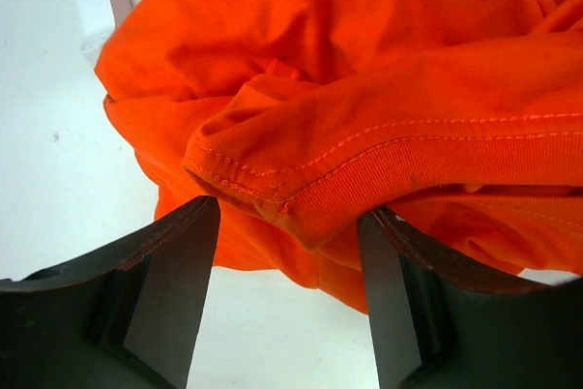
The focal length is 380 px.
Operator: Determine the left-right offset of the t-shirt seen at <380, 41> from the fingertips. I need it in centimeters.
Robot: right by 4.0 cm
